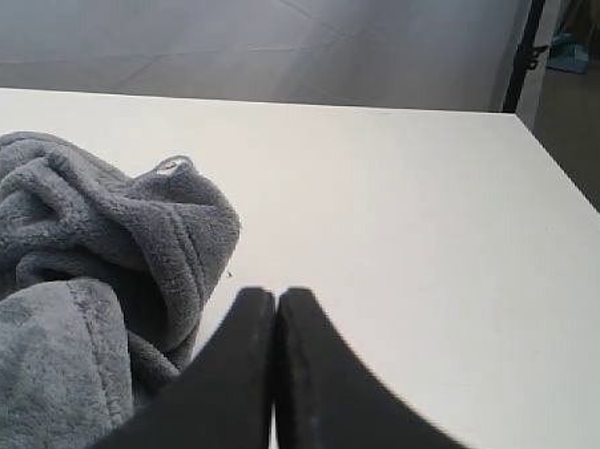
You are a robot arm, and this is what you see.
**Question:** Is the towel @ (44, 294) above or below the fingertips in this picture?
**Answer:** In the picture, the towel @ (44, 294) is above the fingertips.

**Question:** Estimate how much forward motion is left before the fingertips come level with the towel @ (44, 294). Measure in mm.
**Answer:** 103 mm forward.

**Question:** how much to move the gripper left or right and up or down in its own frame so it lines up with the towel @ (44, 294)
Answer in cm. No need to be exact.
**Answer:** Shift 8 cm to the left and 4 cm down.

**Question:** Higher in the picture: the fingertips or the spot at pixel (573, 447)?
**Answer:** In the picture, the fingertips appear higher than the spot at pixel (573, 447).

